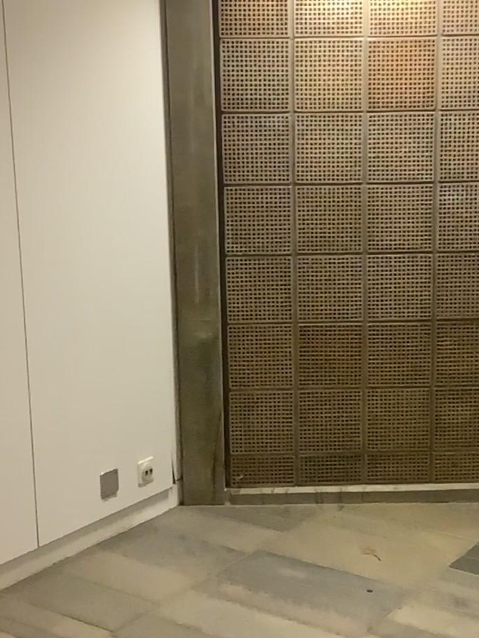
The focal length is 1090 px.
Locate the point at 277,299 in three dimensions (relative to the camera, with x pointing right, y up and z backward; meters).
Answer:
(0.14, 0.07, -3.97)

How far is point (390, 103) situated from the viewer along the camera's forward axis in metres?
3.82

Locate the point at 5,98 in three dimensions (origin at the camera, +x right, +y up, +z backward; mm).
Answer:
(-682, 644, -3240)

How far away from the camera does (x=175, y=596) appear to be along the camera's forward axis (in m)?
3.34

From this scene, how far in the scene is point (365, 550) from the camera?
3646 mm

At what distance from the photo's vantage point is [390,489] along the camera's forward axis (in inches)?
161

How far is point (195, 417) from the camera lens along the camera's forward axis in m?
4.06

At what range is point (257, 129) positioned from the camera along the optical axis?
152 inches

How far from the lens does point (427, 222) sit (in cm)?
389

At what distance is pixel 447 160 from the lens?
3.85 metres

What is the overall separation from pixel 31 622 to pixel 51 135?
146cm

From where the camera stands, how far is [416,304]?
3.95 meters

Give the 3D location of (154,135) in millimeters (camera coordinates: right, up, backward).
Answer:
(-290, 632, -3773)
